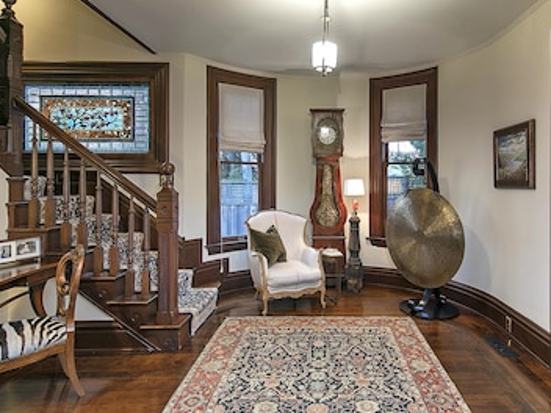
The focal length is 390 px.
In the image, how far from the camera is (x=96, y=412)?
2238 millimetres

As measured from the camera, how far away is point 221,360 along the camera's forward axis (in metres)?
2.83

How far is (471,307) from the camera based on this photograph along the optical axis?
151 inches

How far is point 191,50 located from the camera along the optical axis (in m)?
3.97

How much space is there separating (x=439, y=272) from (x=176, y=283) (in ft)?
7.34

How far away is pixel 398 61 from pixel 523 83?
155cm

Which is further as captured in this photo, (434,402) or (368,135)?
(368,135)

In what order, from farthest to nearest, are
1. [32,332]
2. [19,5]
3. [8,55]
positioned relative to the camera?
[19,5] > [8,55] > [32,332]

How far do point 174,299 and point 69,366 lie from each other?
85 centimetres

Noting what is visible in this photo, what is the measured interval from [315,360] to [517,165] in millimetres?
2155

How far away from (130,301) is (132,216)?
25.2 inches

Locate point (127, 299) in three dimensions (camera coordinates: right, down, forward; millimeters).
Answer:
(-1123, 699, 3010)

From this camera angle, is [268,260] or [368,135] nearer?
[268,260]

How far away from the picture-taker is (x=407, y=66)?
4454 mm

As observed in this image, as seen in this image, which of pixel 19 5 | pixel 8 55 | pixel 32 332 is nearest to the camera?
pixel 32 332

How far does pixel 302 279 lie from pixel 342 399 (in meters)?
1.70

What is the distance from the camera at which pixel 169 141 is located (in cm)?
415

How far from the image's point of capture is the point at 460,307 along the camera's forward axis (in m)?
3.96

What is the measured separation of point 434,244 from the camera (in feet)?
11.3

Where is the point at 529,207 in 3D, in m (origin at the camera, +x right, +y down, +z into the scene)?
(1.91, 0.00, 2.92)

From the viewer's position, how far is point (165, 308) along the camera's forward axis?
305 centimetres

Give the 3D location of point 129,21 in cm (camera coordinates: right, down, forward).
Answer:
(-122, -155, 322)
